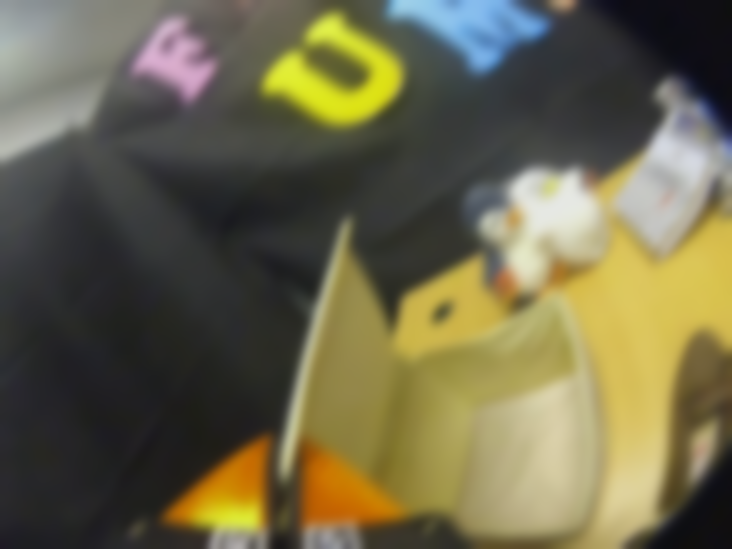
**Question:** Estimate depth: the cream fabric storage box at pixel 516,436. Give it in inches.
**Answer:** 13.8 inches, roughly.

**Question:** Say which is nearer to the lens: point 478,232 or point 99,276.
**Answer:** Should be point 478,232.

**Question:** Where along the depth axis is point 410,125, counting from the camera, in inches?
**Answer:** 28.7 inches or so.

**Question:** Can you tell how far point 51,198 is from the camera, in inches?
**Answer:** Maybe 24.2 inches.

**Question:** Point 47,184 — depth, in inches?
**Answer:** That's 24.3 inches.

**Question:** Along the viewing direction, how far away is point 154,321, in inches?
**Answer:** I'd say 27.0 inches.

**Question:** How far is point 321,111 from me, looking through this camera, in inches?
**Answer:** Roughly 29.3 inches.

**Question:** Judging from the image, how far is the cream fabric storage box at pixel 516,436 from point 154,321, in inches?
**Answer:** The distance is about 31.7 inches.

